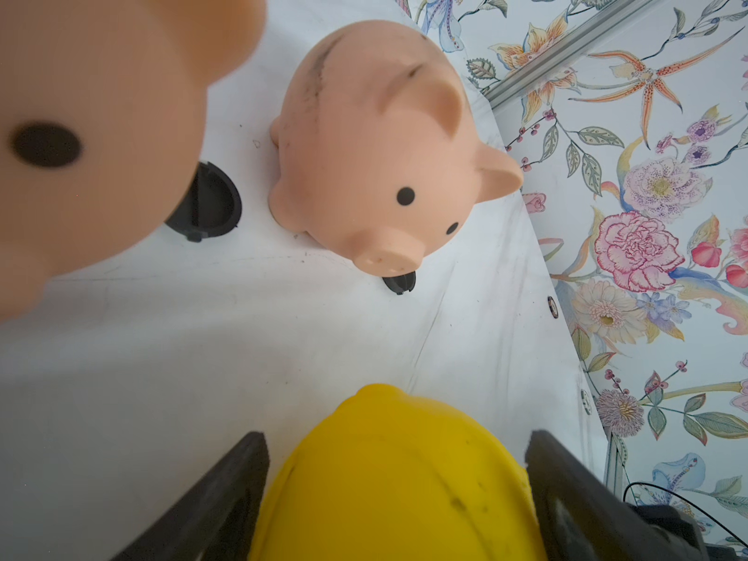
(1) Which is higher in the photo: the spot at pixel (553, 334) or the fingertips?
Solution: the spot at pixel (553, 334)
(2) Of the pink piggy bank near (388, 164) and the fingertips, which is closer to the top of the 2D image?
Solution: the pink piggy bank near (388, 164)
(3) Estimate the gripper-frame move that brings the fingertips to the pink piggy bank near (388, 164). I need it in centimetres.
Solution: 0.4 cm left, 6.8 cm up, 6.5 cm forward
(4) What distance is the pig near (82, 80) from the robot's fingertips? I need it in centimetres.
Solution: approx. 10.2 cm
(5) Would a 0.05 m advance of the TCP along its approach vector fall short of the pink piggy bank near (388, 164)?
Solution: yep
